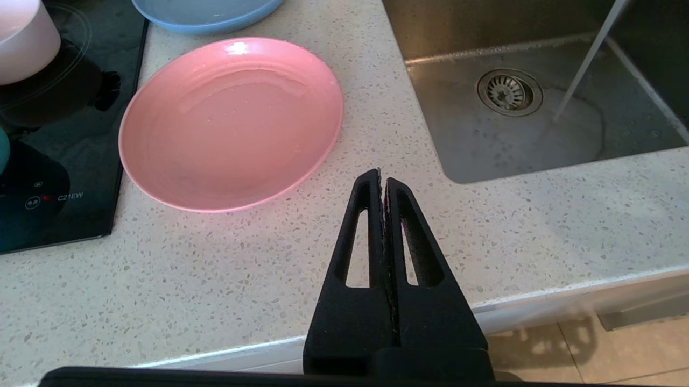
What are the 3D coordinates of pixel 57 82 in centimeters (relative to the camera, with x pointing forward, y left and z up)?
(37.9, 31.4, 12.5)

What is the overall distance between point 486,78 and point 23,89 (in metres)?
0.703

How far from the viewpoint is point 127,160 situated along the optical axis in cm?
30.3

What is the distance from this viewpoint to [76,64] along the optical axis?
392 mm

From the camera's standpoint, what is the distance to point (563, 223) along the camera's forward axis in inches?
11.38

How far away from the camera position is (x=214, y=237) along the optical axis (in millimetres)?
293

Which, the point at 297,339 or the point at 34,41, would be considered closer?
the point at 297,339

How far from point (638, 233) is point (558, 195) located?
0.065 metres

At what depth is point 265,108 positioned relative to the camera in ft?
1.158

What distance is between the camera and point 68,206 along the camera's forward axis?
304 millimetres

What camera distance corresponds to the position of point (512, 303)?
0.263 metres

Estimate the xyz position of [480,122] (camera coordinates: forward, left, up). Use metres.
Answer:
(0.624, -0.241, 0.134)

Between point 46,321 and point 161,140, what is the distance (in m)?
0.171

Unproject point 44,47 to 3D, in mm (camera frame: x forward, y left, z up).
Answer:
(375, 324, 161)

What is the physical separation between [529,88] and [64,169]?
722 mm

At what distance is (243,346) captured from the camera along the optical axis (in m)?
0.252

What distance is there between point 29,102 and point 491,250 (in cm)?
48.1

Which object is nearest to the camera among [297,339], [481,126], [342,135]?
[297,339]

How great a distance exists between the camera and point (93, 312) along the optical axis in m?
0.267

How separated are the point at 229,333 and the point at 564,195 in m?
0.295

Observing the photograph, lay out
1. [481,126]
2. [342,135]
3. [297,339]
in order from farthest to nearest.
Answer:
[481,126]
[342,135]
[297,339]

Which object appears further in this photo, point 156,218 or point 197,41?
point 197,41

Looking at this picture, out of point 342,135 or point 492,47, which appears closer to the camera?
point 342,135
